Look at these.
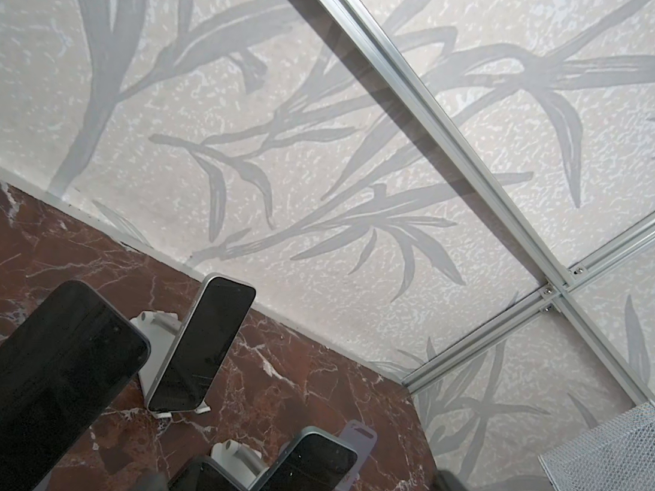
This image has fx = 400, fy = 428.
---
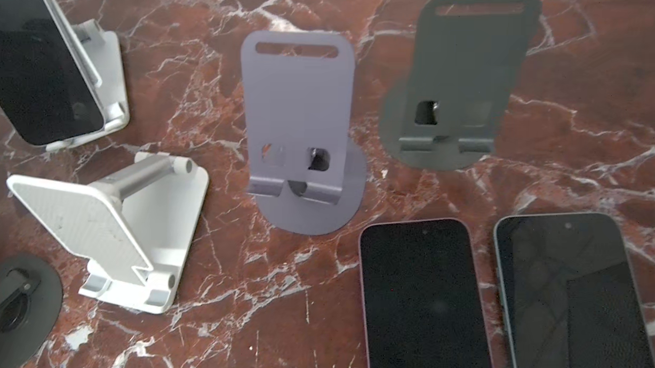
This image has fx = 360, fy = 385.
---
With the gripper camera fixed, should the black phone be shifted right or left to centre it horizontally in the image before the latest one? right
